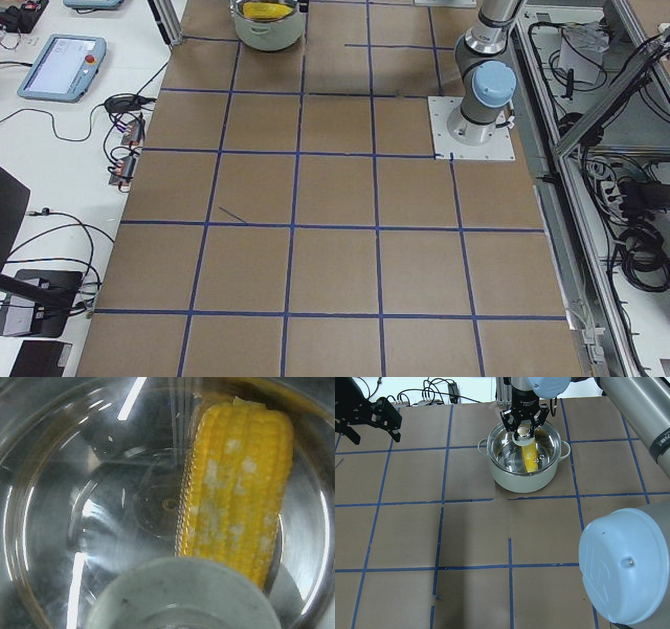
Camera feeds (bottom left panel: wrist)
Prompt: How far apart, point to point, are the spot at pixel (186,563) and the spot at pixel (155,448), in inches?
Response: around 4.8 in

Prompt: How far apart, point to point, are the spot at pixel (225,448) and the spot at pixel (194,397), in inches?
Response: around 1.4 in

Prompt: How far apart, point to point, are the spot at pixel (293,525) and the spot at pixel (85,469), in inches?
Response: around 5.3 in

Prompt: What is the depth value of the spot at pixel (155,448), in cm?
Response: around 27.2 cm

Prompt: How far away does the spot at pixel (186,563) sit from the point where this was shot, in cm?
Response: around 16.3 cm

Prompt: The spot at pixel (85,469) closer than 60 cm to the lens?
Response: yes

